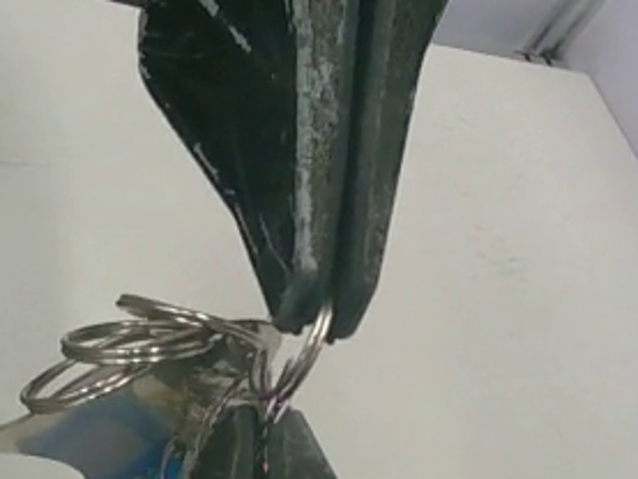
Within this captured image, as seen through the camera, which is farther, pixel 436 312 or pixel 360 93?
pixel 436 312

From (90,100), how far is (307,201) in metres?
0.546

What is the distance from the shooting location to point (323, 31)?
138 millimetres

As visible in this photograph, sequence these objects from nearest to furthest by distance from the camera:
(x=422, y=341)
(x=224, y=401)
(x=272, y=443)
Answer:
(x=272, y=443)
(x=224, y=401)
(x=422, y=341)

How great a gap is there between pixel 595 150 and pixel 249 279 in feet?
1.472

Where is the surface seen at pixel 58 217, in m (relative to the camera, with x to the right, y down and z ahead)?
(-0.167, -0.014, 0.569)

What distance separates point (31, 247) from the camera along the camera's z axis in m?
0.546

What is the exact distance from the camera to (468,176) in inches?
30.92

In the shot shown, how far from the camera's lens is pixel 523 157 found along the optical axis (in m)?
0.840

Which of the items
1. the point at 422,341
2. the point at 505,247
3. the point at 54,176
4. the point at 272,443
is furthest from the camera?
the point at 505,247

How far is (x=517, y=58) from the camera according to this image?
1038mm

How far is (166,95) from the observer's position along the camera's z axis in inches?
6.91

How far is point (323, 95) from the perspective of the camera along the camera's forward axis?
5.43 inches

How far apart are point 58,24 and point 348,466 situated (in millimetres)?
400

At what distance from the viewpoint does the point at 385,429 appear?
1.873ft

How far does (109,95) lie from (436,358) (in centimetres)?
30.3

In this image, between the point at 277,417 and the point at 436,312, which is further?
the point at 436,312

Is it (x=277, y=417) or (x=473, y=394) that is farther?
(x=473, y=394)

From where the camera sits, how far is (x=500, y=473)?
589 mm

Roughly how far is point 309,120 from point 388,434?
45.7 cm

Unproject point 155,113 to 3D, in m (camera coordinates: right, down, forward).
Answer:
(-0.122, -0.092, 0.671)

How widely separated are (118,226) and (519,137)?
16.84 inches

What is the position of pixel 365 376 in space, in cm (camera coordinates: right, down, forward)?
(3.0, 9.1, 59.2)
